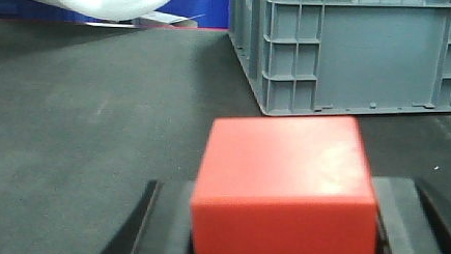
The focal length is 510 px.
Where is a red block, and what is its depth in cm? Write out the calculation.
Position in the image: (285, 205)
Edge pixels: (193, 228), (374, 228)
Apparent span = 374 - 193 = 181 px
Physical span ~ 3.1 cm
Depth = focal length * physical span / apparent span = 510 * 3.1 / 181 = 8.7 cm
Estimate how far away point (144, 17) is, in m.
1.521
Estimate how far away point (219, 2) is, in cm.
165.8
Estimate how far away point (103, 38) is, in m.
1.234
